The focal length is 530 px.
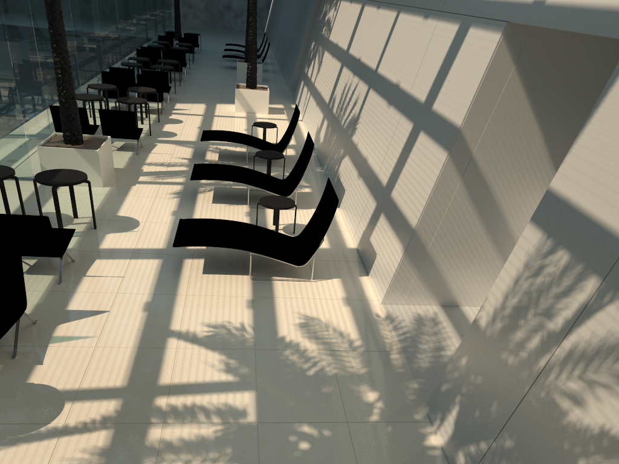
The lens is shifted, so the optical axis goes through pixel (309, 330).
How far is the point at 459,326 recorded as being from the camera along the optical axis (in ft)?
21.2

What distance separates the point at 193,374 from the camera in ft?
17.1

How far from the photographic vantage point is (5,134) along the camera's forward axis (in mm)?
8912

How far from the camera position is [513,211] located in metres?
6.22

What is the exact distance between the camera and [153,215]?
8.49m

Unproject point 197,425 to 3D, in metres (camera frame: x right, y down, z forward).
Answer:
(-0.99, 0.84, 4.63)

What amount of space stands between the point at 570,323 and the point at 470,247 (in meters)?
3.11

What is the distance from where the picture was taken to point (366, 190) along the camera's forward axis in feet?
27.3

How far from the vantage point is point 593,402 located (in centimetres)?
317

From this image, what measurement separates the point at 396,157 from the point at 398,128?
1.68ft

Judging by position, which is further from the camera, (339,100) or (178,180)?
(339,100)

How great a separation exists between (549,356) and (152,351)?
377 centimetres

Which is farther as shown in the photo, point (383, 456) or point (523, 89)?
point (523, 89)

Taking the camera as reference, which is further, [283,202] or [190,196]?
[190,196]

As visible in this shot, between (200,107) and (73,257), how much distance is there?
10.5m

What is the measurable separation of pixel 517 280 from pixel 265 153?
739 centimetres

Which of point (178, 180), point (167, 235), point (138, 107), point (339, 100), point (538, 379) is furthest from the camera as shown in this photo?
point (138, 107)

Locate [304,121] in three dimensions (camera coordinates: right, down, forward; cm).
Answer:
(-13, -597, 1510)

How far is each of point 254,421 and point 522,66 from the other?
14.6 ft

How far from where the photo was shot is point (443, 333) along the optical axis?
6306 mm

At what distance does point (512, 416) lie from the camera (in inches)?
151

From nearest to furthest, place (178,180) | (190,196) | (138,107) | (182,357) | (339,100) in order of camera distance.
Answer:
(182,357) → (190,196) → (178,180) → (339,100) → (138,107)

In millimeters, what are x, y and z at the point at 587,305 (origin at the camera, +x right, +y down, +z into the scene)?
(1786, -158, 3389)
